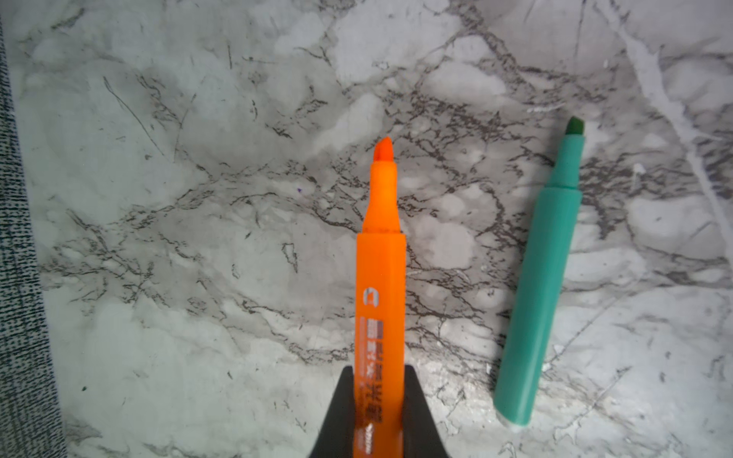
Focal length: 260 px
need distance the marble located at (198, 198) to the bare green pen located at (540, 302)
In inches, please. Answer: about 7.2 in
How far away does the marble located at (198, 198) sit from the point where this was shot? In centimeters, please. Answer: about 15.0 cm
